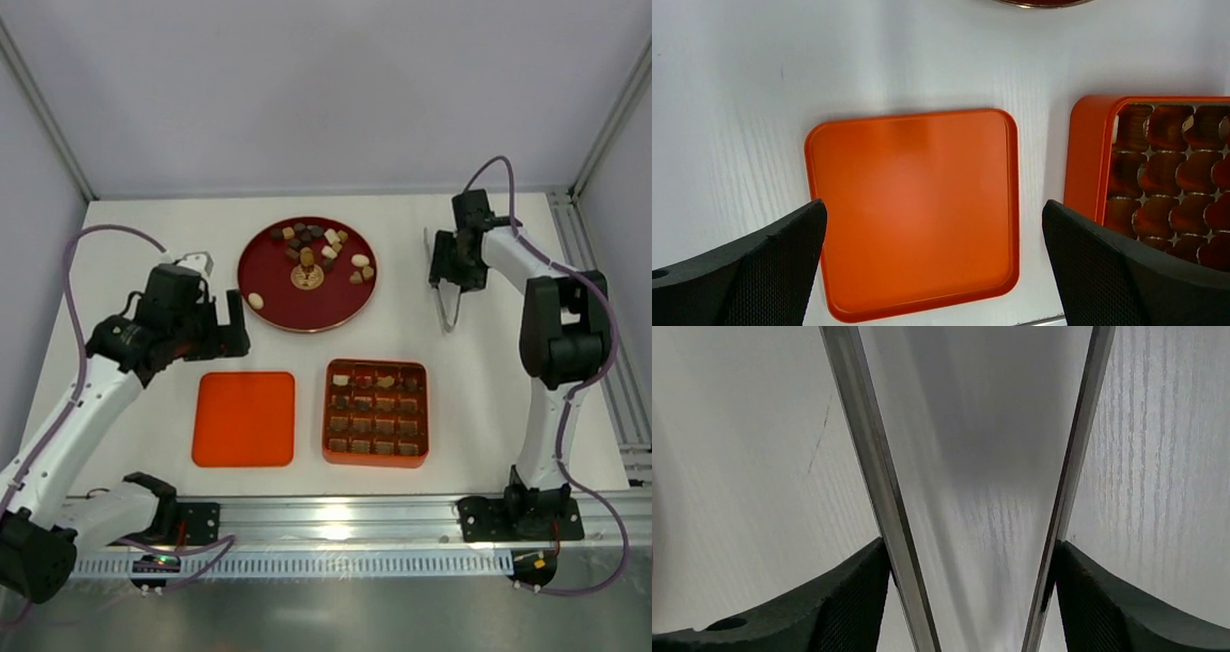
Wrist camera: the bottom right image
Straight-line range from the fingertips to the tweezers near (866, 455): 58 millimetres.
